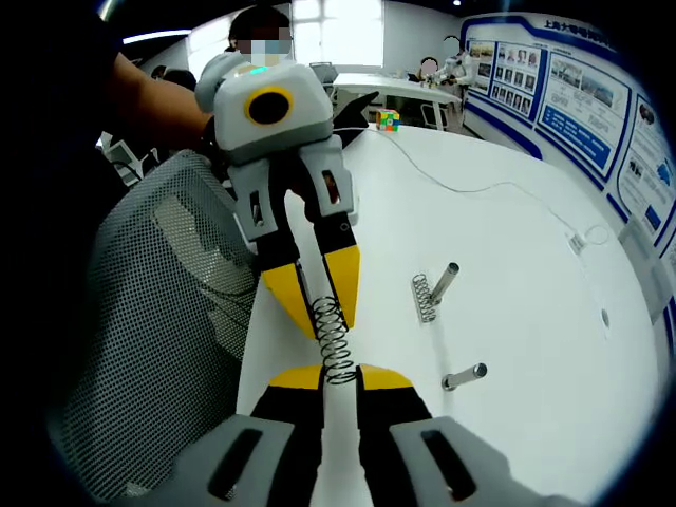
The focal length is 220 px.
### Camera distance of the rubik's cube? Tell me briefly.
Maybe 53.3cm.

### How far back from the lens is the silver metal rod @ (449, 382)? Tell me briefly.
Looks like 16.0cm.

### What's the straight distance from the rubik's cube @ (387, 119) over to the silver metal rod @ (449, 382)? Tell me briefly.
Estimated: 63.0cm.

